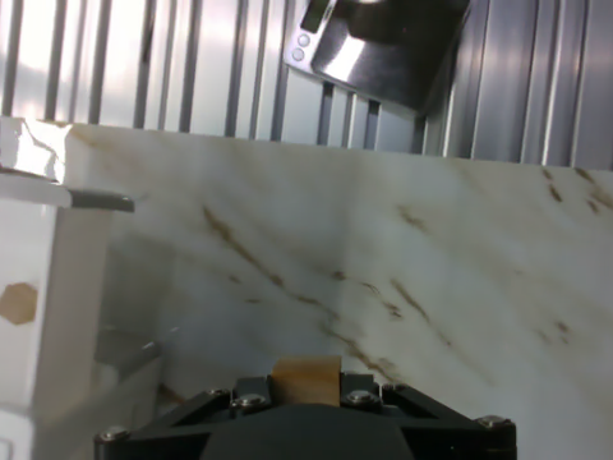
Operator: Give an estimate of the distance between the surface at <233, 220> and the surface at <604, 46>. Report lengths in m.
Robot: 0.337 metres
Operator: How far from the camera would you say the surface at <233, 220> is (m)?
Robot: 0.495 metres
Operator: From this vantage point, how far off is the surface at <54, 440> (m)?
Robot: 0.330 metres
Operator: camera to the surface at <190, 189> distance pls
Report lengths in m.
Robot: 0.498 metres
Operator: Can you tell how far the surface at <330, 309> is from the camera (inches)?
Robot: 19.2 inches
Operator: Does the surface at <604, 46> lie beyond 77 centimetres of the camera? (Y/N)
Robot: N
